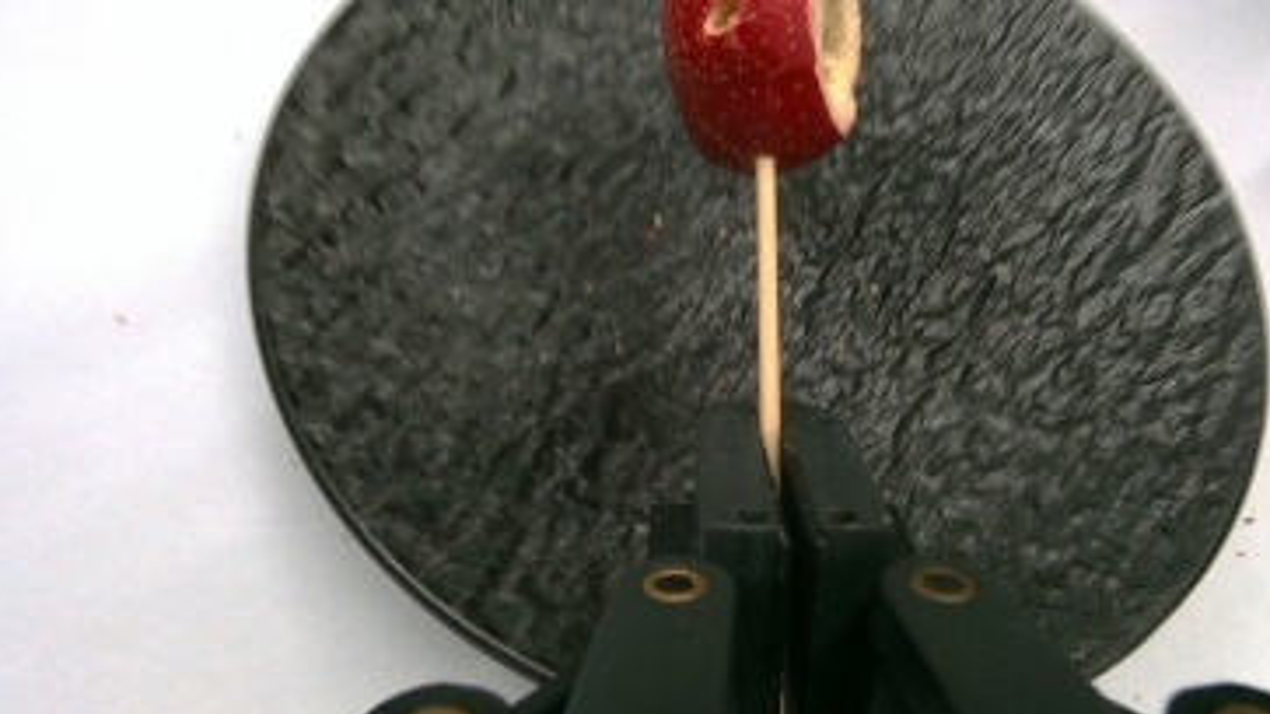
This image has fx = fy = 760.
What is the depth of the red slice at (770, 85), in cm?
9.4
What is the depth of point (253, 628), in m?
0.134
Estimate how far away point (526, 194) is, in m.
0.162
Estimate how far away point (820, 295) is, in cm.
16.6
